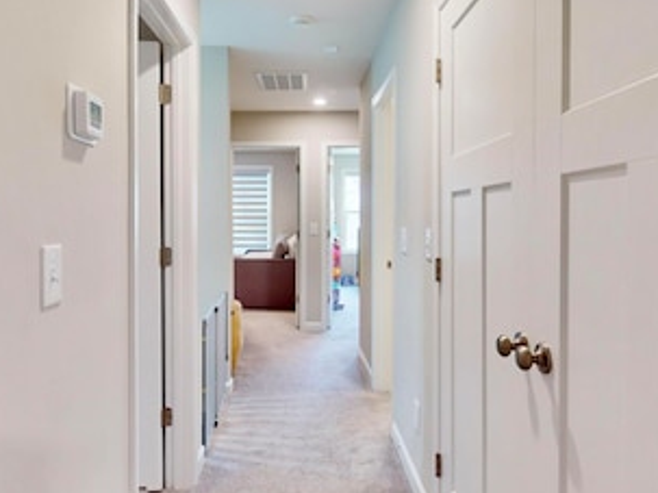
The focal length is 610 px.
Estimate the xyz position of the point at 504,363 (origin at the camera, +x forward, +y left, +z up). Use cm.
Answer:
(159, -43, -29)

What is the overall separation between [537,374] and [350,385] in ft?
10.4

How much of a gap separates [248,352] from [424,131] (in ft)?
11.3

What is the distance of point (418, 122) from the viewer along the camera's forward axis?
2628mm

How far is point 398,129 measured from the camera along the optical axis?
3.12 m

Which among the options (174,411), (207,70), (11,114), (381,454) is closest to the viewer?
(11,114)

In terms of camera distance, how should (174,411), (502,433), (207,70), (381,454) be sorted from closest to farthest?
(502,433) → (174,411) → (381,454) → (207,70)

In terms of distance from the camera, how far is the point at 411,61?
2769 millimetres

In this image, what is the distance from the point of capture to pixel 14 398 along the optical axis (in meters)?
1.04

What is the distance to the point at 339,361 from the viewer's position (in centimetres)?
516

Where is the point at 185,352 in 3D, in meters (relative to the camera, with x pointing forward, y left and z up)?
(2.65, 0.63, -0.46)

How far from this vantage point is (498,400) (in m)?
1.63

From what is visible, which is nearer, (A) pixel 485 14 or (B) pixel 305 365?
(A) pixel 485 14

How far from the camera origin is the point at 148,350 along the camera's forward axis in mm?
2581

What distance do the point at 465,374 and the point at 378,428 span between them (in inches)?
66.7

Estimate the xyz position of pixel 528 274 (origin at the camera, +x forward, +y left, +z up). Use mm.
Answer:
(1406, -439, -61)

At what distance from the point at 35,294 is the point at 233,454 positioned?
217 centimetres

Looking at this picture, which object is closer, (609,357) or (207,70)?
(609,357)

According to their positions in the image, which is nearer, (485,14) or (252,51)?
(485,14)

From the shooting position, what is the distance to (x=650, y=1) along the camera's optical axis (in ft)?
3.03

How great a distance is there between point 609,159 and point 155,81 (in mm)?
1970

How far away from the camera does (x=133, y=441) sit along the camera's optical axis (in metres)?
1.75

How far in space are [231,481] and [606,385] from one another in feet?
6.86
